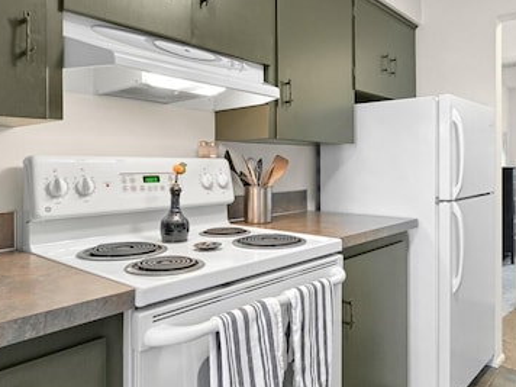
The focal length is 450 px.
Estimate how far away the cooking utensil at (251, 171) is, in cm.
205.3
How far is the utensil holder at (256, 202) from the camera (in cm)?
203.3
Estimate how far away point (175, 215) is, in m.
1.506
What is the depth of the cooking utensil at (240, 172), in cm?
207.2
